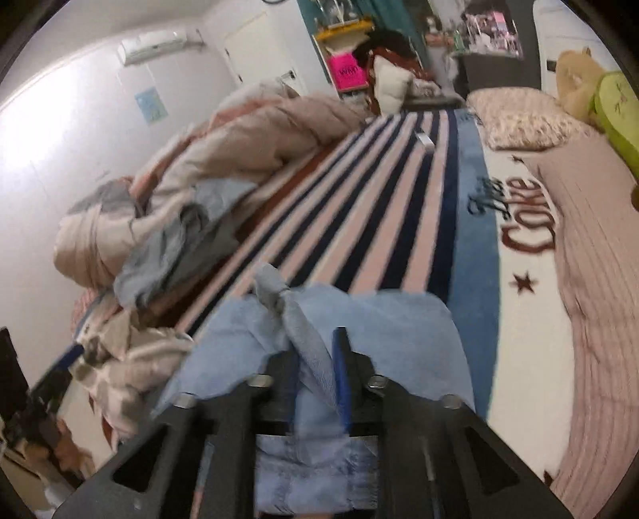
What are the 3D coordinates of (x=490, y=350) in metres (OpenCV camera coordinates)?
(0.179, 0.080, 0.196)

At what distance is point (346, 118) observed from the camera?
805mm

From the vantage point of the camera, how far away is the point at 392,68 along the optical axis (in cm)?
119.6

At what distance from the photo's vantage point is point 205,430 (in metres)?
0.062

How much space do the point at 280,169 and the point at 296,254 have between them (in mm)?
495

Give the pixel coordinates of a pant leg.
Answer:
[303,331]

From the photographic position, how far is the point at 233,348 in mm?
232

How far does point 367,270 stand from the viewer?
1.122ft

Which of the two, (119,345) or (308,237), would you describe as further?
(308,237)

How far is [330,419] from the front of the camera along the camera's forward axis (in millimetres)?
163

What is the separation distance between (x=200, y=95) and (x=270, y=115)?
2.599m

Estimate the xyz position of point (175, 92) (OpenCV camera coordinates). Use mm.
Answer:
(-1581, -2043, 1914)

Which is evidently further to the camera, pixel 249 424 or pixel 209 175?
pixel 209 175

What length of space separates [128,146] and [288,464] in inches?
106.89

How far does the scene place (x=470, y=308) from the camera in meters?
0.240

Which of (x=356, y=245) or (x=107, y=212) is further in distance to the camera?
(x=107, y=212)

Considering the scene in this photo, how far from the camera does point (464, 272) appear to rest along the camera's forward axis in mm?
275

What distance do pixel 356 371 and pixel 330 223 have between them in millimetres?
394
